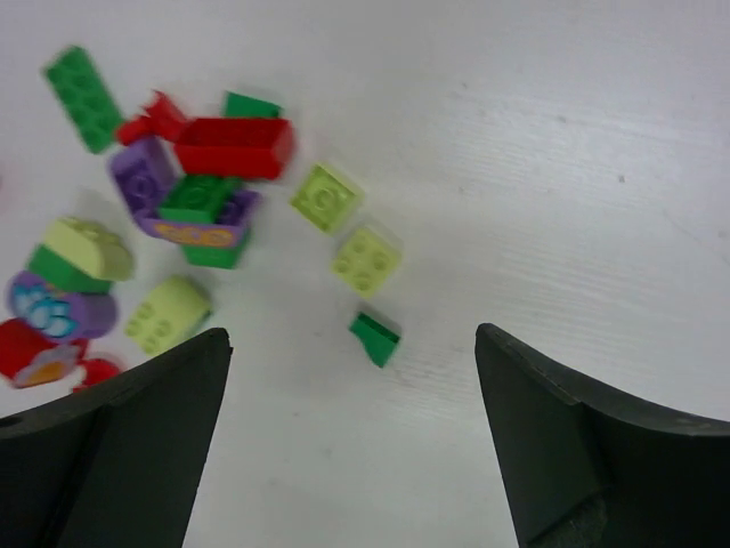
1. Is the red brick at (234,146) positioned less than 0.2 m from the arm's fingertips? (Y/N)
Y
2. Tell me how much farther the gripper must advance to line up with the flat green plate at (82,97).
~8.0 in
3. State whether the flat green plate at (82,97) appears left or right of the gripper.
left
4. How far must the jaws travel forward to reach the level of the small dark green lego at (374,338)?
~2.7 in
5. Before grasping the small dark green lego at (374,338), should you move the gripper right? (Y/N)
Y
